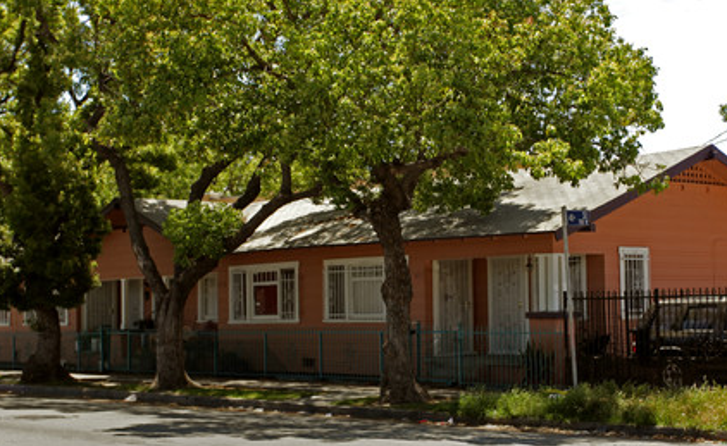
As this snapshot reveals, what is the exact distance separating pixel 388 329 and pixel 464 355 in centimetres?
353

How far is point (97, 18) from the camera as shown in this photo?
75.3ft

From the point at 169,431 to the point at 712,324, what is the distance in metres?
10.1

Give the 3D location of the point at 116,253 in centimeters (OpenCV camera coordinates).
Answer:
(-751, 94, 3339)

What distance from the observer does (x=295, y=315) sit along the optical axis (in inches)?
1116

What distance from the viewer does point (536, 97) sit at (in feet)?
62.6

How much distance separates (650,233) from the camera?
24880mm

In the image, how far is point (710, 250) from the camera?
26.3 m

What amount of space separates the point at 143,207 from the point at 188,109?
12833 mm

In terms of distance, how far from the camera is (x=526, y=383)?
21.6 metres

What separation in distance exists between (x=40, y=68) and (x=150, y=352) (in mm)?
8966

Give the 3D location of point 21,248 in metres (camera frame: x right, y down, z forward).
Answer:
(-8.59, 0.65, 27.61)

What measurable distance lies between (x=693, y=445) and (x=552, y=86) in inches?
270

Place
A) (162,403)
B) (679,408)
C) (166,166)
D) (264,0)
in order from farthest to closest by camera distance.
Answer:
1. (166,166)
2. (162,403)
3. (264,0)
4. (679,408)

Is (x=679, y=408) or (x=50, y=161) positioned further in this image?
(x=50, y=161)

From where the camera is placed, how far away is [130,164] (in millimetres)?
26128

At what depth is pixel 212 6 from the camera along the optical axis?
18.4 m

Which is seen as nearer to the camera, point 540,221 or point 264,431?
point 264,431

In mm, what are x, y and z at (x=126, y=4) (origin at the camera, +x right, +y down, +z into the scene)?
(-4127, -3808, 19288)

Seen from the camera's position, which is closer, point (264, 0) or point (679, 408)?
point (679, 408)

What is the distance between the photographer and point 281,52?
1855 centimetres

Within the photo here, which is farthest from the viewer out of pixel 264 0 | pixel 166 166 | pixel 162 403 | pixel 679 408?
pixel 166 166

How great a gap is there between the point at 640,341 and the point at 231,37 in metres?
9.36
